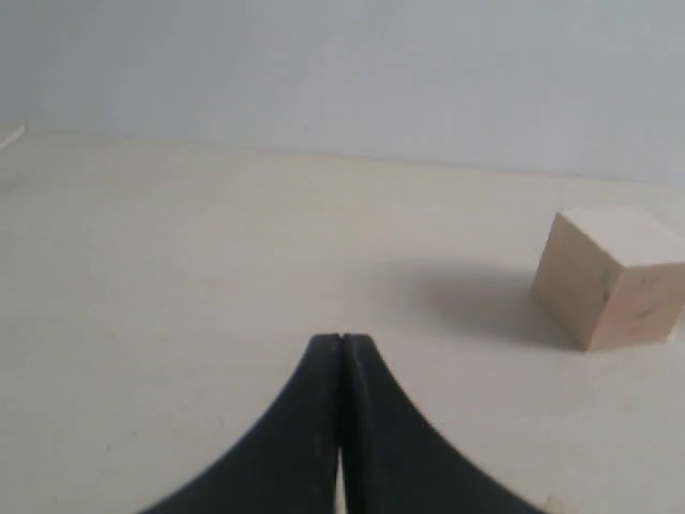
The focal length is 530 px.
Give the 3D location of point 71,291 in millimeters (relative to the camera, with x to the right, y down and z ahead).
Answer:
(-212, 46, 418)

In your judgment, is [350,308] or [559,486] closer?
[559,486]

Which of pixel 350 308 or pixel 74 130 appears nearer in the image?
pixel 350 308

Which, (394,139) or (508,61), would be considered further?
(394,139)

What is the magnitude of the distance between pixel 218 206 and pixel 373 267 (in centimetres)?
18.1

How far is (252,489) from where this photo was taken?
2.43 inches

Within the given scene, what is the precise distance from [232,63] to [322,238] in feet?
0.827

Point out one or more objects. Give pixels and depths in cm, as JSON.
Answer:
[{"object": "pale cube", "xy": [612, 277], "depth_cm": 38.1}]

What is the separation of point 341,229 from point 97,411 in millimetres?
280

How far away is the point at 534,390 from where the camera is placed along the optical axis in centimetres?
37.5

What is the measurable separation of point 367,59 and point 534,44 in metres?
0.193

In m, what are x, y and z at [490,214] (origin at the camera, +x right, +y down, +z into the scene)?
(0.168, -0.021, 0.592)

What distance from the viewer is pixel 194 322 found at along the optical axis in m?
0.400

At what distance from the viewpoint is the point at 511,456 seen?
1.071ft

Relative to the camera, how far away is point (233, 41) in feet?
1.986

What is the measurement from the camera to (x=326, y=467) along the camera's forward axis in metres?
0.069

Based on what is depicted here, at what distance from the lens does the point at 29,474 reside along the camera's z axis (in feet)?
0.948

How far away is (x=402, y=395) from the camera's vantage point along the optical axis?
8.9cm
